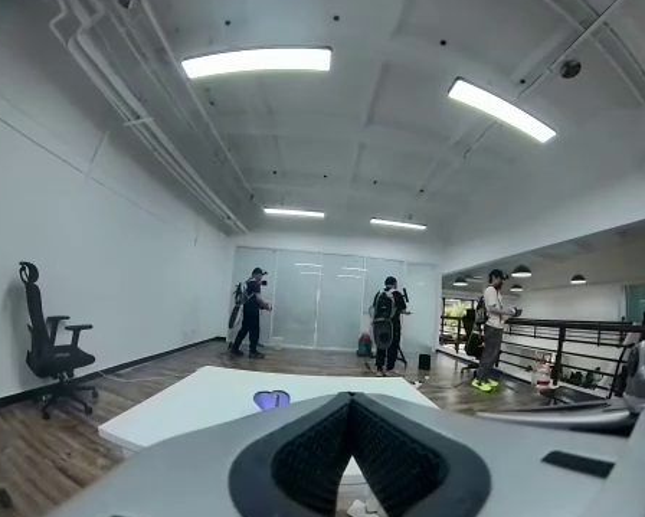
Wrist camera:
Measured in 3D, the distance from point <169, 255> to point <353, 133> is 3.3 meters.
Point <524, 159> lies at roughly 2.6 meters from the camera.
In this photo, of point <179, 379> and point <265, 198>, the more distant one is point <265, 198>.
